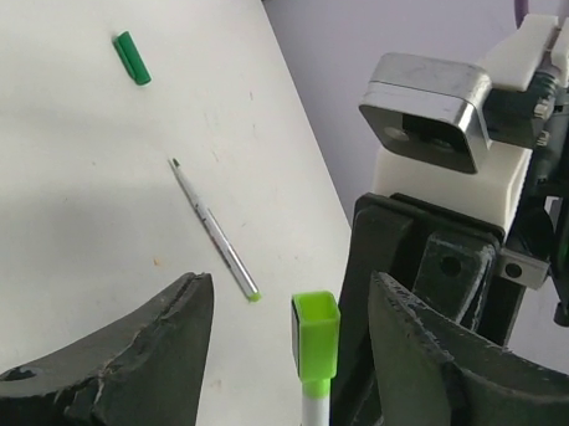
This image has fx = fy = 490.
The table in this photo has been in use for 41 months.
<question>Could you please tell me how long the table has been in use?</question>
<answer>The table has been in use for 41 months.</answer>
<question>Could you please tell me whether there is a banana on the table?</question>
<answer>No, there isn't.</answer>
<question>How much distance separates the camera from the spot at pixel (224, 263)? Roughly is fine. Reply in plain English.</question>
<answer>In camera coordinates, the spot at pixel (224, 263) has a depth of 40 cm.</answer>
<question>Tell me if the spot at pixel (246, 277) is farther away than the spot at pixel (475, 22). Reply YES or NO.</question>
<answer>NO</answer>
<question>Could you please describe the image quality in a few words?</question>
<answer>Slightly soft and grainy</answer>
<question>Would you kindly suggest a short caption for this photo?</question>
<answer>Robot gripper above an uncapped pen</answer>
